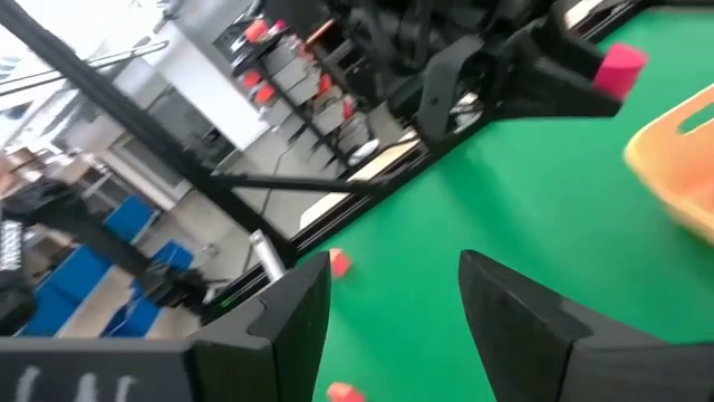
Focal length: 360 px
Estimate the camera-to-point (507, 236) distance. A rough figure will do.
about 413 millimeters
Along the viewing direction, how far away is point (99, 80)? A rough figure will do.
about 517 millimeters
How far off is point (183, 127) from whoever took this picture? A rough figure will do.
about 4657 millimeters
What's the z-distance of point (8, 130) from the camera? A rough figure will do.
about 3640 millimeters
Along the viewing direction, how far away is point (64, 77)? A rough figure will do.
about 505 millimeters
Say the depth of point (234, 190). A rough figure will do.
about 634 millimeters
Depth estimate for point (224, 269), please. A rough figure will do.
about 3216 millimeters
